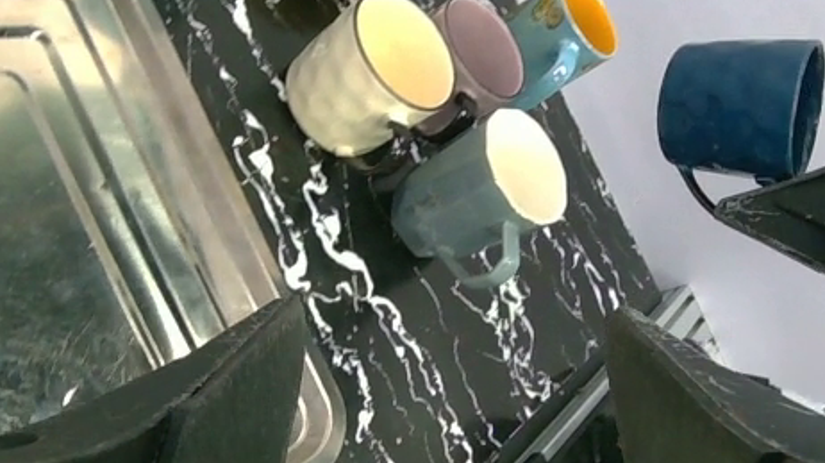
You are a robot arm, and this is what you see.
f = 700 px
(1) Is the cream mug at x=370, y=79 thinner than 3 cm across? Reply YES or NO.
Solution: NO
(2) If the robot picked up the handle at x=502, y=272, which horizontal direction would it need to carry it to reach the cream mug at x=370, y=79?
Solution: left
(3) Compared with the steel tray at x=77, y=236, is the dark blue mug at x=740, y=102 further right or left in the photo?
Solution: right
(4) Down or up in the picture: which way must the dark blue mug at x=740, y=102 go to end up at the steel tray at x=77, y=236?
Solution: down
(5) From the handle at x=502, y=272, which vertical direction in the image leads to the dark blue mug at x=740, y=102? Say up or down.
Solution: up
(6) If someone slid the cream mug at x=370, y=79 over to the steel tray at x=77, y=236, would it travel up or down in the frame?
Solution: down
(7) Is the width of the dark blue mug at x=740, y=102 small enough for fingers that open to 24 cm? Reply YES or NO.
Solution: YES
